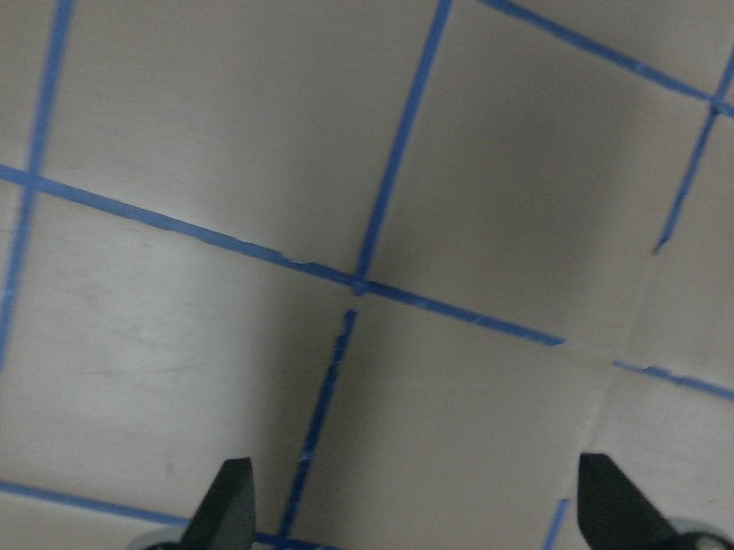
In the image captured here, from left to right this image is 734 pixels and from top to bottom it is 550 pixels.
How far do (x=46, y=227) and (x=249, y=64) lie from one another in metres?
0.176

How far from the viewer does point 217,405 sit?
16.12 inches

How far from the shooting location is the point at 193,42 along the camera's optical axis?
356 millimetres

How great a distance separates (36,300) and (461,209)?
0.316 metres

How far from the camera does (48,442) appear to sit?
1.270 feet

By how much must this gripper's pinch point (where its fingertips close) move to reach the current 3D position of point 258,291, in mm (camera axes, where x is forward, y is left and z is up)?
(239, 96, 47)

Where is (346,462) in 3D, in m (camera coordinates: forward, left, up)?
(0.444, 0.019, -0.155)

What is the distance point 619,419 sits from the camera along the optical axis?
1.642 feet

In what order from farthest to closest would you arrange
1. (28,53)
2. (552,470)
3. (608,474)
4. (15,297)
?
(552,470) > (15,297) > (28,53) > (608,474)

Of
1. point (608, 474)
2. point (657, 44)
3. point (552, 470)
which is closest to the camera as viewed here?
point (608, 474)

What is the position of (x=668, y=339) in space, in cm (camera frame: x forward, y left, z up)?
(49.5, -27.8, -5.8)

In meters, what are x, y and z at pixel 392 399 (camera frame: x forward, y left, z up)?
(0.443, -0.019, -0.102)

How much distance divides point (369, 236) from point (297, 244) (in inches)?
2.19

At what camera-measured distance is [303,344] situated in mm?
415

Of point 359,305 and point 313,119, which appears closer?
point 313,119

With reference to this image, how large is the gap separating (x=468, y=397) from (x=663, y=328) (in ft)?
0.648

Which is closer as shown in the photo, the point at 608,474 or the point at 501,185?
the point at 608,474

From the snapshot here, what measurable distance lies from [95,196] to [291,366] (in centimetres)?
18.5

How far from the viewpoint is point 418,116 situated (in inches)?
15.76

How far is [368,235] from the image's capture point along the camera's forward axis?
16.12 inches

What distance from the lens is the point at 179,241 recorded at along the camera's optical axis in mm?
379

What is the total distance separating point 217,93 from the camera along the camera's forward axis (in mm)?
365

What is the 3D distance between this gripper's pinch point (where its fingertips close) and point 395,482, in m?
0.322

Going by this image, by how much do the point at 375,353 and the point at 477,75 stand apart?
0.231 meters

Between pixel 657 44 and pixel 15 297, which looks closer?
pixel 15 297

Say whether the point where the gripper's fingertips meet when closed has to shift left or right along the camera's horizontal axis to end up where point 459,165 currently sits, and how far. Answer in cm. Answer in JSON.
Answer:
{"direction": "right", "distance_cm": 5.7}

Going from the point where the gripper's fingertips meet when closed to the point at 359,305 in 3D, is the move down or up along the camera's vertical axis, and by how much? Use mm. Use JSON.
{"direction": "up", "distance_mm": 35}
